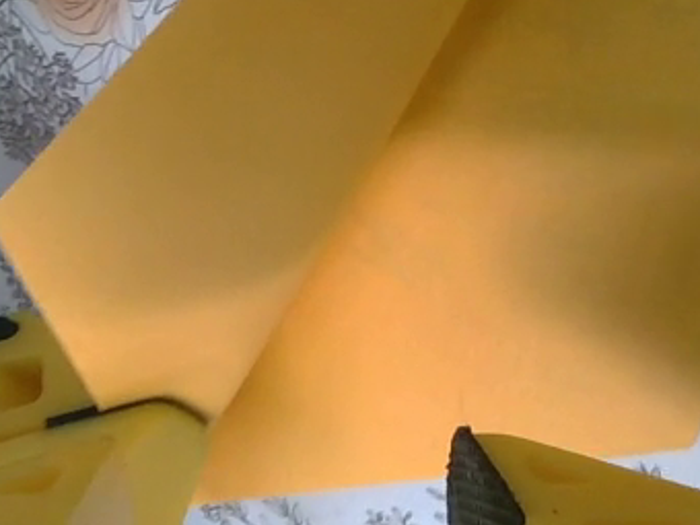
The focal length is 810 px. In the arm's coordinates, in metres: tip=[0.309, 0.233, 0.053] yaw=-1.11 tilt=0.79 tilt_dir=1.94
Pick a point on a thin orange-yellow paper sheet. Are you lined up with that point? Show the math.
Thin orange-yellow paper sheet: at (540, 270)
Where the gripper would land if lowered straight down: (481, 332)
Offset right in the picture: about 0.008 m
Offset up in the picture: about 0.013 m
Picture right, in the arm's axes = (cos(yaw), sin(yaw)) = (cos(-1.11), sin(-1.11)) = (0.445, -0.896)
Picture up, in the arm's axes = (-sin(yaw), cos(yaw)) = (0.896, 0.445)
Move = offset right * picture right + offset up * picture up = 0.008 * (0.445, -0.896) + 0.013 * (0.896, 0.445) = (0.015, -0.001) m
New position = tip + move = (0.309, 0.233) + (0.015, -0.001) = (0.324, 0.232) m
Length of the move = sqrt(0.015^2 + (-0.001)^2) = 0.015 m
Lined up (within 0.02 m)? 0.015 < 0.02, so yes
